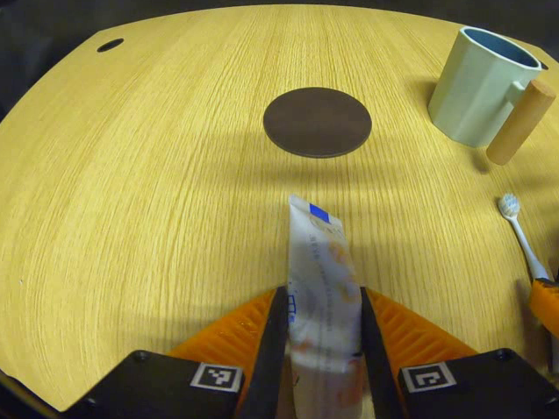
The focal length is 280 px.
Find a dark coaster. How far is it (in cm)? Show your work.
Pixel: (317, 123)
Edges: (262, 122), (371, 122)
Span in pixels = 371 - 262 = 109 px
Actual span ~ 8.6 cm
Depth = focal length * actual span / span in pixels = 280 * 8.6 / 109 = 22.1 cm
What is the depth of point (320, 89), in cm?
24.2
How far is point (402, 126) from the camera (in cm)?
22.2
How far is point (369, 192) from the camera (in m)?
0.180
